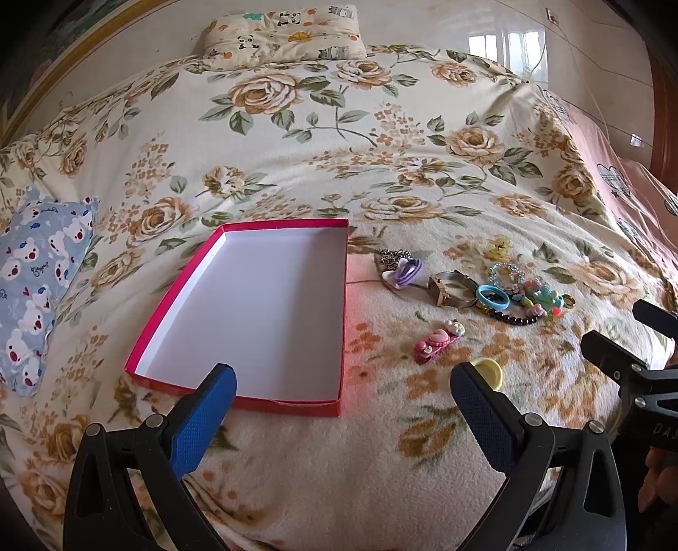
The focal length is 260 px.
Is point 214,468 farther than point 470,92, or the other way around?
point 470,92

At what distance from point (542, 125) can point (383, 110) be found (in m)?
0.546

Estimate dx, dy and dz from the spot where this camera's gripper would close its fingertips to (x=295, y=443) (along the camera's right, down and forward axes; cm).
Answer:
(-3.9, 9.1, 5.6)

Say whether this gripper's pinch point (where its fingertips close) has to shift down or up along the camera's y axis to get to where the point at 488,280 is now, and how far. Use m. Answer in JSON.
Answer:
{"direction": "up", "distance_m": 0.045}

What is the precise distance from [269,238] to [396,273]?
0.229 m

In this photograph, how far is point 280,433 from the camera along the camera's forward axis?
0.193 metres

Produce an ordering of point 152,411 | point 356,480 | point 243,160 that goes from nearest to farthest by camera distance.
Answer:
point 356,480 → point 152,411 → point 243,160

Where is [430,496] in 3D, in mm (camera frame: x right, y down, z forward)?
(63, 151, 140)

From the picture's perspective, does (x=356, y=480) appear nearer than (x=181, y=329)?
Yes

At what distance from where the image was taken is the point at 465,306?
27.9cm

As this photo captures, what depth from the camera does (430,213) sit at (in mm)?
452

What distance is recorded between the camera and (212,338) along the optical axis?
0.902ft

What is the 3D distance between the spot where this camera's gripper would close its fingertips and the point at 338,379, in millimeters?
110

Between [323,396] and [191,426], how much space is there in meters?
0.164

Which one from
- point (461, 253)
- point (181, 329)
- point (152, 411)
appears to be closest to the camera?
point (152, 411)

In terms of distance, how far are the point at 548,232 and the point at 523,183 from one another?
323mm

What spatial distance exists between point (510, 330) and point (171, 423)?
0.298 meters

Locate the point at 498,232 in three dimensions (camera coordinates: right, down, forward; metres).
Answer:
(0.265, -0.097, 0.391)

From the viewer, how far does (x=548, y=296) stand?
0.819 ft

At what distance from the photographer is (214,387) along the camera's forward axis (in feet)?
0.276

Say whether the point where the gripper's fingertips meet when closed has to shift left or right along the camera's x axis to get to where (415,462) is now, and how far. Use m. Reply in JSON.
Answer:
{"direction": "right", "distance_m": 0.055}

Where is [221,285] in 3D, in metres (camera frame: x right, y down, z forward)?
(-0.172, -0.005, 0.345)

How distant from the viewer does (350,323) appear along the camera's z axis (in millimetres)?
282

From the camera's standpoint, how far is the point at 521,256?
0.334 m

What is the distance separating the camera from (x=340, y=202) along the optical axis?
1.677 feet

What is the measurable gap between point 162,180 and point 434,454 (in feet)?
2.458

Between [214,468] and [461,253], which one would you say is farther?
[461,253]
